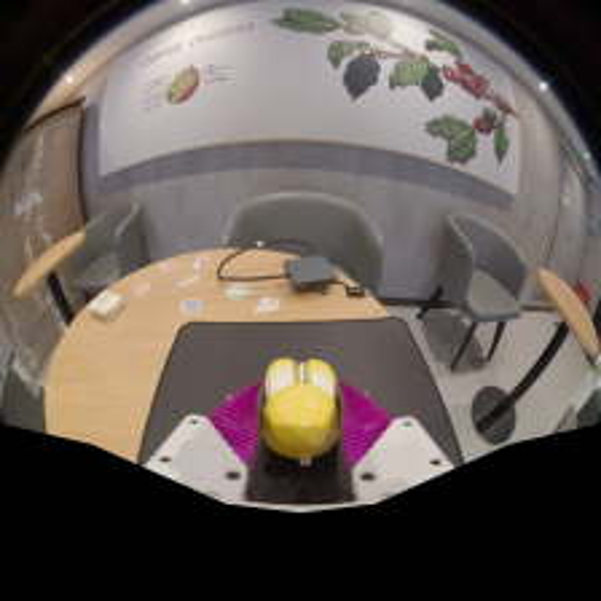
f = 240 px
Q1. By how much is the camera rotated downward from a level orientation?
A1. 38°

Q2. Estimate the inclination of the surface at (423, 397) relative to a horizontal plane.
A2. 1°

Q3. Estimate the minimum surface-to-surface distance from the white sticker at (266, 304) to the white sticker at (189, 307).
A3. 85 mm

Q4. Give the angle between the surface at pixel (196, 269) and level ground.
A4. 0°

